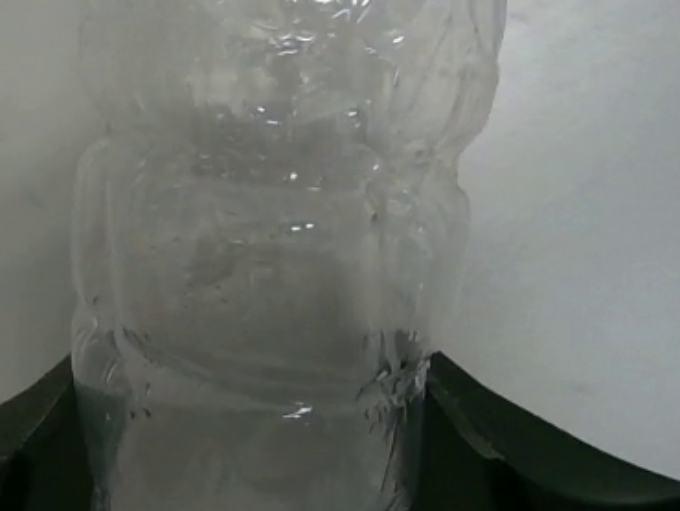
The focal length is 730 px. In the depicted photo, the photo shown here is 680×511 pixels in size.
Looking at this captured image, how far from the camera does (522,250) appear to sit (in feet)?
0.547

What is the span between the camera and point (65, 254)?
161mm

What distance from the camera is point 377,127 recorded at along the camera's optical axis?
14.3 centimetres

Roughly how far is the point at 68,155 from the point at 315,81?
61mm

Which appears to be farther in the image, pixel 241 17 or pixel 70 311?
pixel 70 311

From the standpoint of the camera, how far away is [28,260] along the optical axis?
0.161m

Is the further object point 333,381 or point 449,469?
point 333,381

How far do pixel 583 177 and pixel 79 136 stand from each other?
113 mm

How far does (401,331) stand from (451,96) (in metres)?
0.052

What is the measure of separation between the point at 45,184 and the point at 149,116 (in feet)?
0.114

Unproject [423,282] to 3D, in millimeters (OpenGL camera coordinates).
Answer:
(18, -6, -162)

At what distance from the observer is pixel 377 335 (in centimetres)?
13.2

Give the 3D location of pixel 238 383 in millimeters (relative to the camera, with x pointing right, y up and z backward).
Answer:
(-18, -22, -125)

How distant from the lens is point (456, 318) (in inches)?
6.61

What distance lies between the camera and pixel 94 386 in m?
0.118

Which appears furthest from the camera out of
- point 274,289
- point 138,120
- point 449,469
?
point 138,120

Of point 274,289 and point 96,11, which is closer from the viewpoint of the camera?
point 274,289

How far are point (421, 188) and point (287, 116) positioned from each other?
0.037m

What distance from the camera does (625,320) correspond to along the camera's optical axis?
0.559ft

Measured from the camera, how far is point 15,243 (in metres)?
0.160

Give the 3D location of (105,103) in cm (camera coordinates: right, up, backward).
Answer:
(-5.1, 3.3, -15.2)

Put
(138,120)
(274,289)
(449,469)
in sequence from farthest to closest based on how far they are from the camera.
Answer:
(138,120), (274,289), (449,469)

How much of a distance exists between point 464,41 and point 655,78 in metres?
0.043
